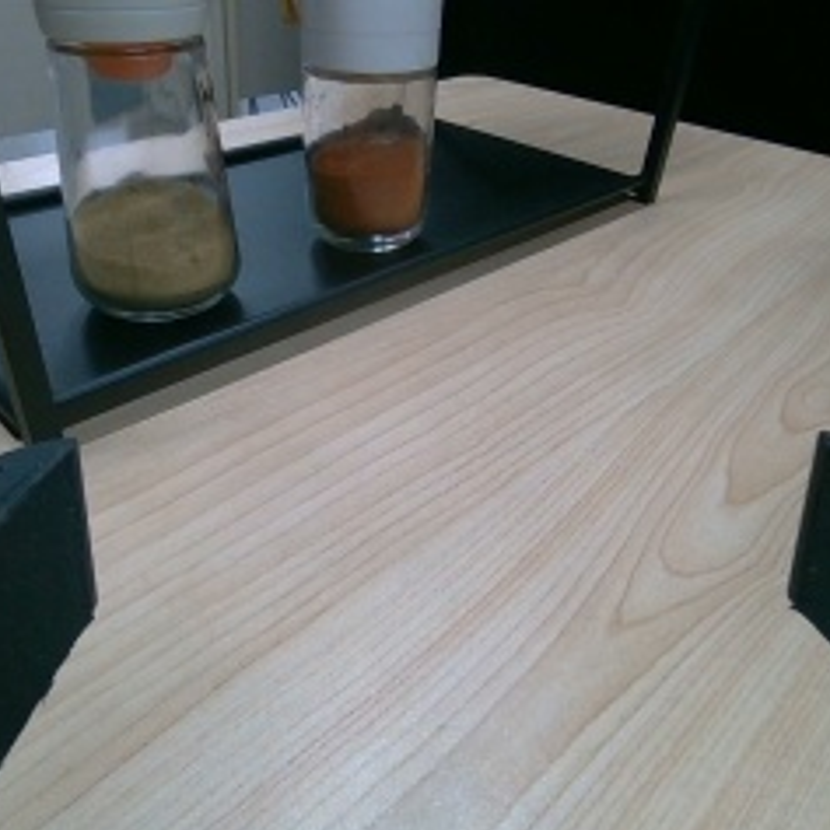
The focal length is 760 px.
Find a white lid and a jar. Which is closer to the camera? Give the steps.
White lid: pixel (362, 36), depth ≈ 33.6 cm
Jar: pixel (152, 232), depth ≈ 29.9 cm
Compare the depths: 29.9 < 33.6
Closer to the camera: jar
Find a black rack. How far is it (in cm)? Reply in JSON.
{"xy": [117, 365], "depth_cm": 30.1}
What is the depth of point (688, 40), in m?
0.43
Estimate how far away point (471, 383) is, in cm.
31.6
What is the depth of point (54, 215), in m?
0.42
